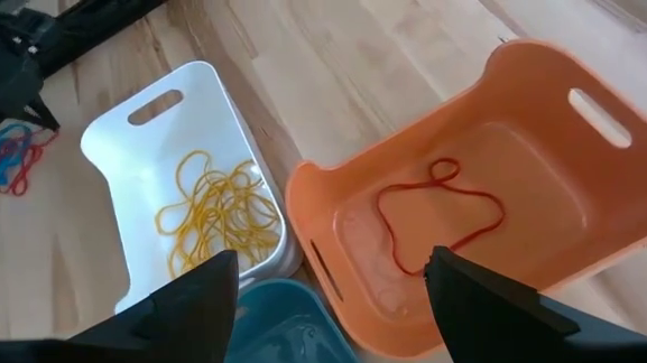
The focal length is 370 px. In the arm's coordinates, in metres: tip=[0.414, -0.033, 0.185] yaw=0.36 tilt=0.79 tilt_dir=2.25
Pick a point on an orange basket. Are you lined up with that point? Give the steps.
Orange basket: pixel (570, 184)
Spot straight below the gripper: (391, 314)
Gap right in the image ≈ 0.139 m
Gap up in the image ≈ 0.090 m
Image right, in the arm's axes = (cos(yaw), sin(yaw)) = (cos(0.36), sin(0.36)) = (0.936, 0.352)
Image up, in the arm's axes = (-sin(yaw), cos(yaw)) = (-0.352, 0.936)
Move = gap right × image right + gap up × image up = 0.139 × (0.936, 0.352) + 0.090 × (-0.352, 0.936) = (0.098, 0.133) m
Target = tip + move = (0.414, -0.033) + (0.098, 0.133) = (0.512, 0.100) m
Length of the move = √(0.098² + 0.133²) = 0.165 m
Lined up (within 0.02 m)? 0.165 ≥ 0.02, so no
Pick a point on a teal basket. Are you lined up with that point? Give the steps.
Teal basket: pixel (290, 360)
Spot straight below the gripper: (391, 314)
Gap right in the image ≈ -0.080 m
Gap up in the image ≈ -0.033 m
Image right, in the arm's axes = (cos(yaw), sin(yaw)) = (cos(0.36), sin(0.36)) = (0.936, 0.352)
Image up, in the arm's axes = (-sin(yaw), cos(yaw)) = (-0.352, 0.936)
Move = gap right × image right + gap up × image up = -0.080 × (0.936, 0.352) + (-0.033) × (-0.352, 0.936) = (-0.063, -0.059) m
Target = tip + move = (0.414, -0.033) + (-0.063, -0.059) = (0.351, -0.092) m
Length of the move = √((-0.063)² + (-0.059)²) = 0.086 m
Lined up (within 0.02 m)? 0.086 ≥ 0.02, so no
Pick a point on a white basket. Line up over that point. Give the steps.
White basket: pixel (136, 152)
Spot straight below the gripper: (391, 314)
Gap right in the image ≈ -0.234 m
Gap up in the image ≈ 0.155 m
Image right, in the arm's axes = (cos(yaw), sin(yaw)) = (cos(0.36), sin(0.36)) = (0.936, 0.352)
Image up, in the arm's axes = (-sin(yaw), cos(yaw)) = (-0.352, 0.936)
Move = gap right × image right + gap up × image up = -0.234 × (0.936, 0.352) + 0.155 × (-0.352, 0.936) = (-0.274, 0.063) m
Target = tip + move = (0.414, -0.033) + (-0.274, 0.063) = (0.140, 0.030) m
Length of the move = √((-0.274)² + 0.063²) = 0.281 m
Lined up already (within 0.02 m)? 0.281 ≥ 0.02, so no
